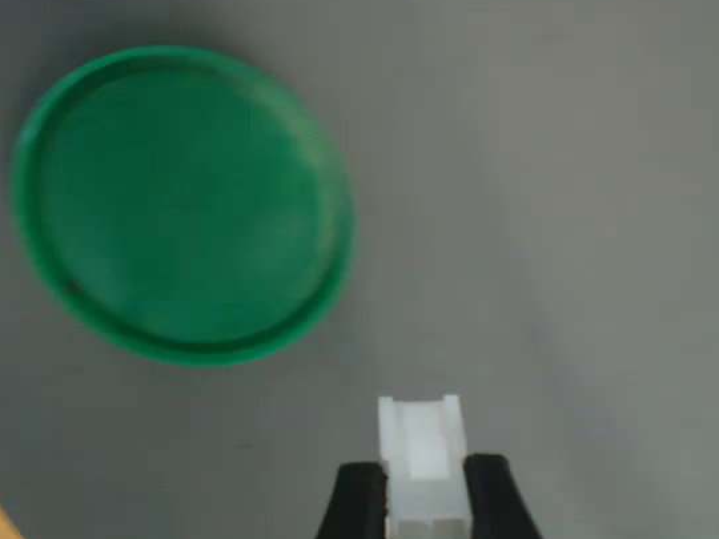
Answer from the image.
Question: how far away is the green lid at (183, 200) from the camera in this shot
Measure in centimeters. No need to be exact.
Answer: 22

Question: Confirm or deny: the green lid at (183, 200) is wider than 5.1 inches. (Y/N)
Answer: N.

